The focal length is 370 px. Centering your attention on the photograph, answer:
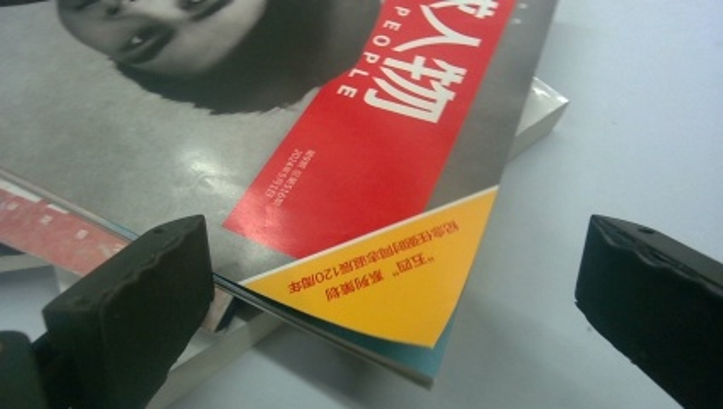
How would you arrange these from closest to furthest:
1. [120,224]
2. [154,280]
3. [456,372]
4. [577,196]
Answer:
[154,280], [120,224], [456,372], [577,196]

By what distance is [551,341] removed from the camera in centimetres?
11.7

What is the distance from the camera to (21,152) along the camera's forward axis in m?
0.11

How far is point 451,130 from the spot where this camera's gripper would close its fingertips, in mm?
35

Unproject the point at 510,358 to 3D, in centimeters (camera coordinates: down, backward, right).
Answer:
(4.8, -11.5, 4.7)

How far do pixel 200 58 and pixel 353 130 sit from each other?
0.204 ft

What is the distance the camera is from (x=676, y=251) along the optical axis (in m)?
0.07

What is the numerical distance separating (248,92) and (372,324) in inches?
3.05

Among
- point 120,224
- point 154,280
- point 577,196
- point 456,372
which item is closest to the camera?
point 154,280

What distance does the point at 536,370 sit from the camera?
0.371 feet

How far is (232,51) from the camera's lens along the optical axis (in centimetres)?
12.9

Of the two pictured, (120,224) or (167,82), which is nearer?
(120,224)

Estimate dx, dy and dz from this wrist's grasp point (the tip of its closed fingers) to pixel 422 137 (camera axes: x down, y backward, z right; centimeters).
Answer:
(-2.7, -0.2, 1.0)

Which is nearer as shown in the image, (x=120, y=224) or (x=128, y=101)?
(x=120, y=224)

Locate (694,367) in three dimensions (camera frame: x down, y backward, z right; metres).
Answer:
(0.027, -0.062, 0.056)

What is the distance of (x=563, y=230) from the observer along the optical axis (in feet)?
0.45

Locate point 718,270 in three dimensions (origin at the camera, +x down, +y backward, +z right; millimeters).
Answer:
(11, -61, 60)

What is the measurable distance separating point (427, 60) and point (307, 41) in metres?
0.04

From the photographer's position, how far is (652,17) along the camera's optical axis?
0.651 ft

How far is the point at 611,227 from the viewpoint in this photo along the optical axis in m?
0.07

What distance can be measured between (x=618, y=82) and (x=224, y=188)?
0.18m

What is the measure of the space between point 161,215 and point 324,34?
0.09 meters

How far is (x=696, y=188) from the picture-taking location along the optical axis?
14.4 centimetres

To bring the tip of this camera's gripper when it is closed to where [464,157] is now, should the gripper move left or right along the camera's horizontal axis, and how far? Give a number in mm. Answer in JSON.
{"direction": "right", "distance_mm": 22}

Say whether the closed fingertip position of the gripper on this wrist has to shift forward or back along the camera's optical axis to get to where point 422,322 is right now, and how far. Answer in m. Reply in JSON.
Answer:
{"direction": "back", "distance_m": 0.025}

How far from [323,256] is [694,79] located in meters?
0.20

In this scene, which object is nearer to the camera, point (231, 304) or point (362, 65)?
point (231, 304)
